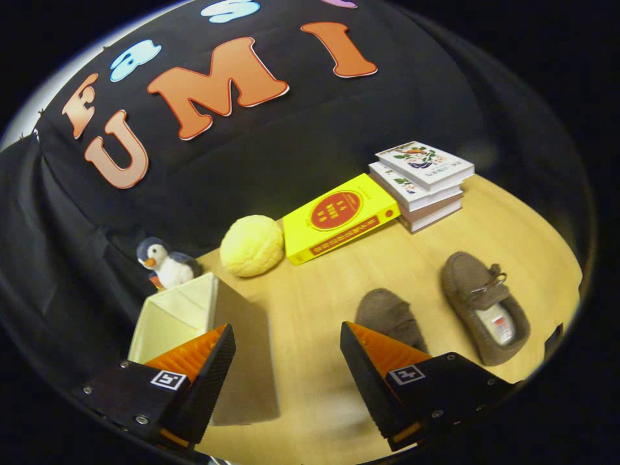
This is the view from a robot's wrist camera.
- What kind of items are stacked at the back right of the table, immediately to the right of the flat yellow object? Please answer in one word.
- Books
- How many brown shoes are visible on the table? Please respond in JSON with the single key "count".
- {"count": 2}
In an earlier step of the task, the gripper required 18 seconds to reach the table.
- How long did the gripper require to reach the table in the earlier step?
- 18 seconds
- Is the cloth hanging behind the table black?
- Yes, the cloth hanging behind the table is black.
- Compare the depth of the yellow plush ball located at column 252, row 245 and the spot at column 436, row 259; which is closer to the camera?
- The spot at column 436, row 259
